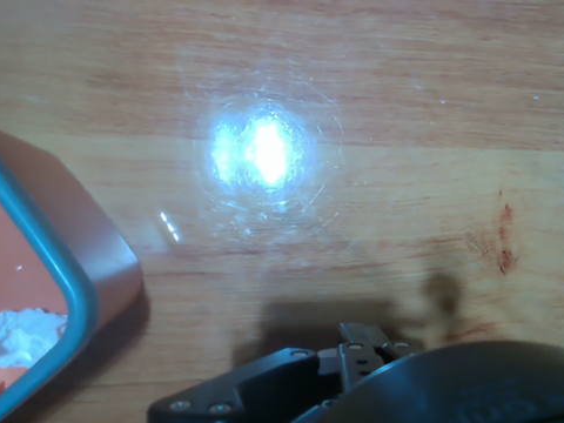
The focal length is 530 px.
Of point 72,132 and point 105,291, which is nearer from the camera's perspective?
point 105,291

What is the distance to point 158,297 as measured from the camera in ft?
1.295

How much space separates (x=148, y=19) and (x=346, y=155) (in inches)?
7.06

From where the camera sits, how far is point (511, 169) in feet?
1.314

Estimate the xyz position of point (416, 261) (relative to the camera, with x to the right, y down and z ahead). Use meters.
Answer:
(0.100, 0.037, 0.399)

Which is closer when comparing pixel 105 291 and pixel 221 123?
pixel 105 291

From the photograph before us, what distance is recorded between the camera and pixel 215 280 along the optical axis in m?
0.396

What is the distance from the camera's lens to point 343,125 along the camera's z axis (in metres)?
0.399

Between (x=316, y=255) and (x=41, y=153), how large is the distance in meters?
0.209

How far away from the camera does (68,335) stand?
0.810 feet

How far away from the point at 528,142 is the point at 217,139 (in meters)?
0.231

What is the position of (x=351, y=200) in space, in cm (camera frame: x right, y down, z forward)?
(5.2, -0.8, 39.8)

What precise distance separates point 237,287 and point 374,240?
10.8 centimetres

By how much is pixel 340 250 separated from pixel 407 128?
0.341 feet

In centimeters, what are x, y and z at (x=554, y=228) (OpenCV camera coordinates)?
(20.1, 1.3, 40.1)

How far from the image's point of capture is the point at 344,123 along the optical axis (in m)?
0.399

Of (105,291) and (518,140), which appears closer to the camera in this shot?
(105,291)

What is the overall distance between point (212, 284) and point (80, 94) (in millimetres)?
173

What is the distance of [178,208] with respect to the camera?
0.396m

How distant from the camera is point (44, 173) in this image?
0.326 metres

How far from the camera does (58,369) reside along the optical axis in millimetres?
247
